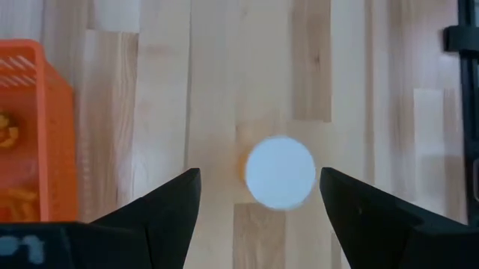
Lateral offset direction of the standing pill bottle relative to the TCP: left or right?

Right.

How much approach distance remains between the fingertips and the standing pill bottle? Use inches.

~1.5 in.

